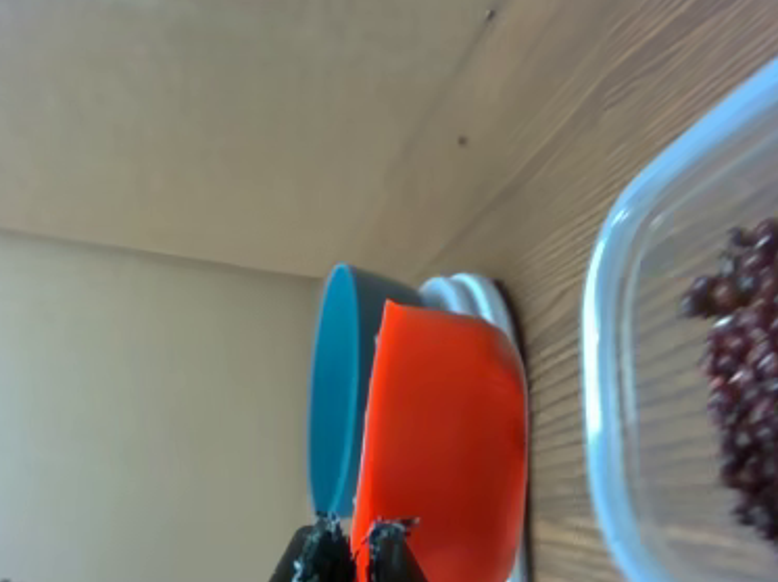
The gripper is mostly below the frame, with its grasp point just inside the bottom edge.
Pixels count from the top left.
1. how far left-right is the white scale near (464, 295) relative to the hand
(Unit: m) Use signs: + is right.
+0.058
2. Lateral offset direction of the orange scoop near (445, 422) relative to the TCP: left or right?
right
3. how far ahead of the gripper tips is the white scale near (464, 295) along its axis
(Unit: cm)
32.0
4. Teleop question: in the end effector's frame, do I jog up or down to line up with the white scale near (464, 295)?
down
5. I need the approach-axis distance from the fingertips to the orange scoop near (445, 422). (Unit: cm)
2.6
